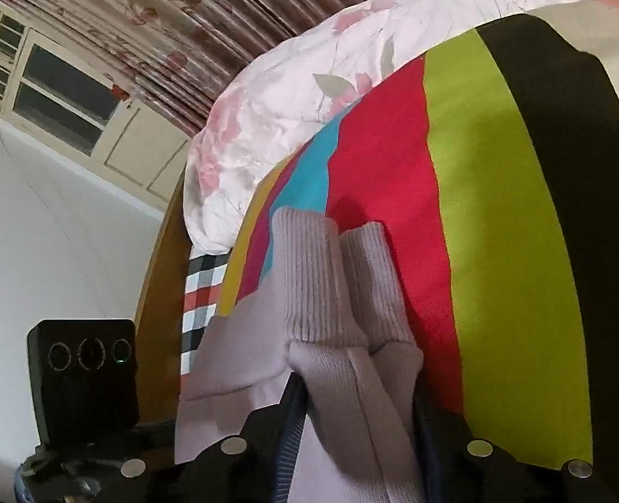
Depth reading at the surface at (249, 233), in cm? Roughly is fine.
31cm
What depth would a depth sensor at the camera report for the surface at (394, 370), in cm? Roughly is fine.
12cm
Which has the larger distance to the camera, the surface at (70, 271) or the surface at (200, 291)?
The surface at (70, 271)
Let me know the depth of the surface at (395, 326). Measure in cm. Roughly is fine.
13cm
the surface at (440, 346) further from lens than the surface at (351, 202)
Reply YES or NO.
NO
Roughly how far is the surface at (394, 370) from the surface at (70, 271) in the actual scene, in cm? Roughly is fine.
257cm
